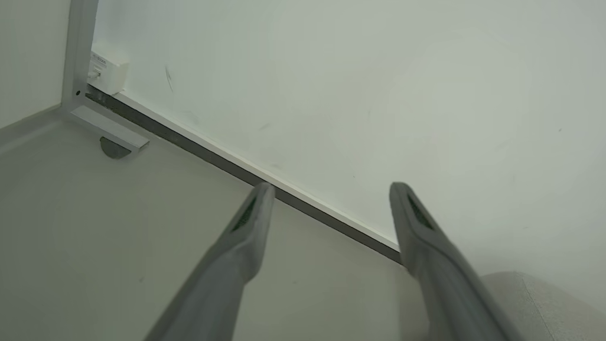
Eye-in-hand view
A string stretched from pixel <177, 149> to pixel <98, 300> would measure 0.431 m.
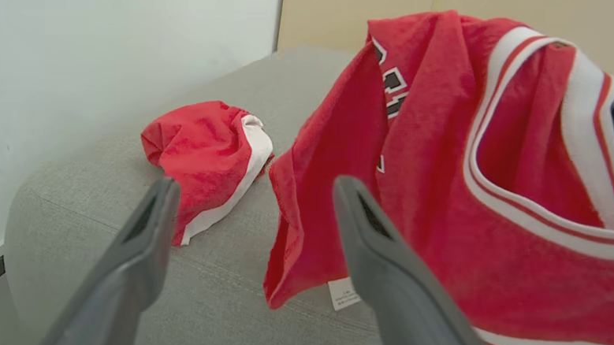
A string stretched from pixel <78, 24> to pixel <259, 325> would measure 0.651 m.
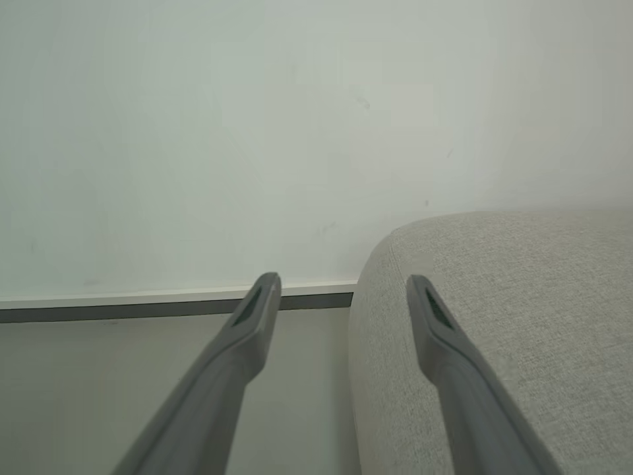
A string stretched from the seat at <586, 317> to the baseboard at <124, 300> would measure 0.771 m.
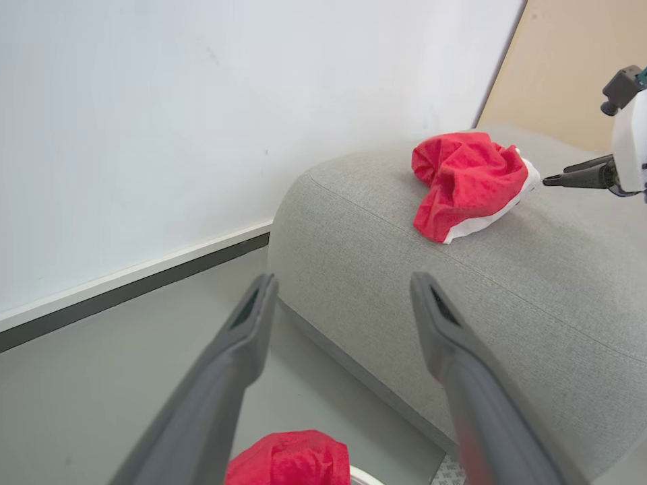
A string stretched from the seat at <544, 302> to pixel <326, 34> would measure 0.661 m.
